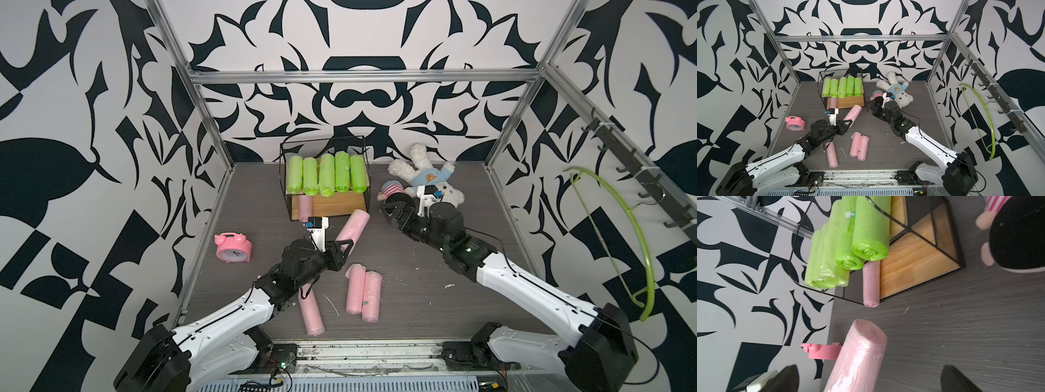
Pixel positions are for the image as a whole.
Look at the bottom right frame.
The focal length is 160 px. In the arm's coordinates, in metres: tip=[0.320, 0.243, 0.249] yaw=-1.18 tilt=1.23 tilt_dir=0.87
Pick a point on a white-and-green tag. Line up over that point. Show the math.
White-and-green tag: pixel (850, 213)
Spot straight below the gripper: (1013, 380)
Offset right in the image ~ -0.079 m
Offset up in the image ~ 0.214 m
Image right, in the arm's axes = (cos(yaw), sin(yaw)) = (cos(-1.18), sin(-1.18)) = (0.381, -0.925)
Image up, in the arm's axes = (-sin(yaw), cos(yaw)) = (0.925, 0.381)
Move = offset right * image right + offset up * image up = -0.079 * (0.381, -0.925) + 0.214 * (0.925, 0.381) = (0.168, 0.155) m
Target = tip + move = (0.320, 0.243) + (0.168, 0.155) = (0.488, 0.398) m
Length of the move = sqrt(0.168**2 + 0.155**2) = 0.229 m
Lined up to begin with (within 0.02 m)? 0.229 >= 0.02, so no
